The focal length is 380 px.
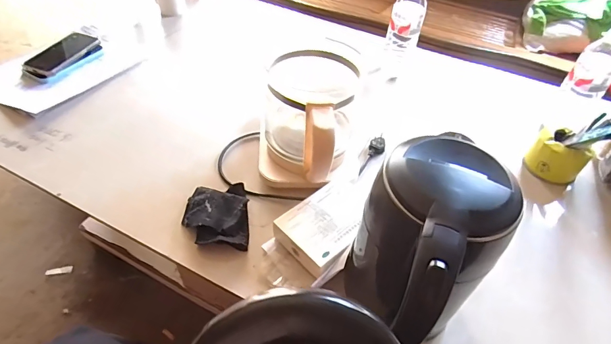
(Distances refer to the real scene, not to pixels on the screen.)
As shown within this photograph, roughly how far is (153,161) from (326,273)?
387 mm

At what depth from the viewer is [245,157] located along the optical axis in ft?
2.23

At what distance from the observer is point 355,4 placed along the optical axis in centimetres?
152.7

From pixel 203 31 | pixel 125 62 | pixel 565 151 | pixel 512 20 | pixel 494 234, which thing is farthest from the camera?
pixel 512 20

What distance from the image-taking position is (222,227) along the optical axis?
22.34 inches

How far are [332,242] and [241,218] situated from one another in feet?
0.50

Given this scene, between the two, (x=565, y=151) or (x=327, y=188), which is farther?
(x=565, y=151)

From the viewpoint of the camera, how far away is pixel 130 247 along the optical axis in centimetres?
93.8

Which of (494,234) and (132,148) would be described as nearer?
(494,234)

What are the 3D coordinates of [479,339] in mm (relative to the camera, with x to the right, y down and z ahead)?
(228, 218, 500)

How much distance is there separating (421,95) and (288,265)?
0.56 meters

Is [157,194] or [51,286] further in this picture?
[51,286]

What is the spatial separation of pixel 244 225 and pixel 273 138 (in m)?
0.15

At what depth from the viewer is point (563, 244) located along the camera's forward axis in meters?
0.62

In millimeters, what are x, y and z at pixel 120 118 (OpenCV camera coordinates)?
(-360, -103, 742)

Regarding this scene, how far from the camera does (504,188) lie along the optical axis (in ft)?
1.14

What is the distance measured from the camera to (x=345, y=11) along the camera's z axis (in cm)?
144.4

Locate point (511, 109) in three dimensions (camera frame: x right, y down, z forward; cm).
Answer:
(44.7, -13.5, 83.1)

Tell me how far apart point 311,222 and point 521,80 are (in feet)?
1.95

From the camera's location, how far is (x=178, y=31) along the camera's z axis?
1057 mm

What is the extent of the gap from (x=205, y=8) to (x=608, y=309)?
112.8 cm

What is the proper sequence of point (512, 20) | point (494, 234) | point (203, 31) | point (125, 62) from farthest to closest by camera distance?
point (512, 20)
point (203, 31)
point (125, 62)
point (494, 234)

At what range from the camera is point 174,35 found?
107.7cm
